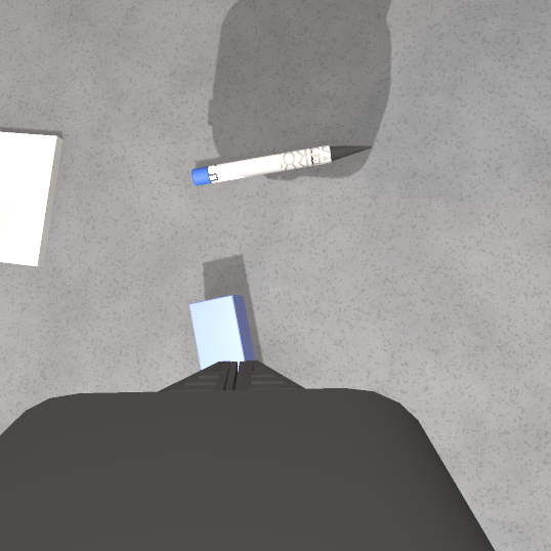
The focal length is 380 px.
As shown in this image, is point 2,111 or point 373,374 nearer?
point 373,374

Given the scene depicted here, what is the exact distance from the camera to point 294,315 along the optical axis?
0.867 feet

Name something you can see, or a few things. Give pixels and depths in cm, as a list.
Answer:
- marker (272, 164): 26.2 cm
- block (221, 330): 23.6 cm

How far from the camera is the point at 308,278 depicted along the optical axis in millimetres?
265

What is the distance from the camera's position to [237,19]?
11.21 inches

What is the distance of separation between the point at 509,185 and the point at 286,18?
0.653 feet

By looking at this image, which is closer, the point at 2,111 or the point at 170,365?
the point at 170,365

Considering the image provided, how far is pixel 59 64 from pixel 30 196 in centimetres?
10.8

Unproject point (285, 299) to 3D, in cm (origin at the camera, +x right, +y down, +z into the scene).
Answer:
(0.7, 1.7, 26.6)

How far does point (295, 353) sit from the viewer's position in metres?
0.26

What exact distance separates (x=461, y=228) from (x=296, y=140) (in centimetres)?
13.0

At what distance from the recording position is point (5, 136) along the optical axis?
0.29 metres

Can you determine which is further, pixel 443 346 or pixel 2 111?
pixel 2 111

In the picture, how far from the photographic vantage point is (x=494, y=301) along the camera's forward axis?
249mm

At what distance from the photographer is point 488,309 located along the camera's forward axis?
0.25 meters

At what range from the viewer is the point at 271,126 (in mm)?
276

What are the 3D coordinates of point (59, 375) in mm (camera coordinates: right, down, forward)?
(-160, 74, 282)

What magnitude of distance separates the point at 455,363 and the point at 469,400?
2.6 cm
